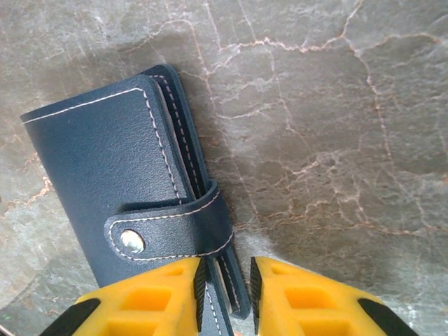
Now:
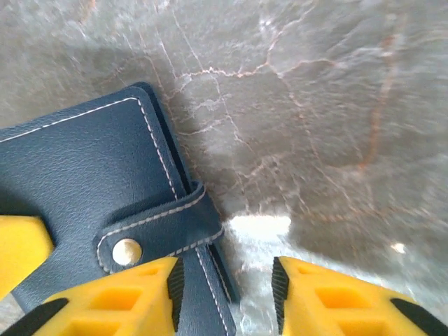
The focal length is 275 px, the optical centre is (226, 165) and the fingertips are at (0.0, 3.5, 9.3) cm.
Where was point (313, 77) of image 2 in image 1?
[403, 57]
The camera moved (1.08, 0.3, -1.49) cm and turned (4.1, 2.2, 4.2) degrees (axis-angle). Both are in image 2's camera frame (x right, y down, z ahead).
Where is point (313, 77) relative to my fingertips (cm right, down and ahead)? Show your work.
Match in image 1: (403, 57)
Lens distortion: small
Without the rotation = (403, 57) rotated by (-4.1, -2.2, -4.2) degrees = (377, 70)
Disparity in x = 377 - 313 = 64 px
Pixels from centre = 377 - 226 = 151 px
Depth = (focal length * move right - pixels from centre * move ahead) / disparity = (275 * 1.08 - 151 * (-1.49)) / 64 = (297 - (-224.99)) / 64 = 521.99 / 64 = 8.2 cm
Right of the camera = (x - centre x) * depth / focal length = (313 - 226) * 8.2 / 275 = 2.6 cm
Down from the camera = (y - centre y) * depth / focal length = (77 - 165) * 8.2 / 275 = -2.6 cm
Offset = (right, down, depth) - fingertips = (2.6, -2.6, 8.2) - (0.0, 3.5, 9.3) = (2.6, -6.1, -1.1) cm
Between the fingers? no
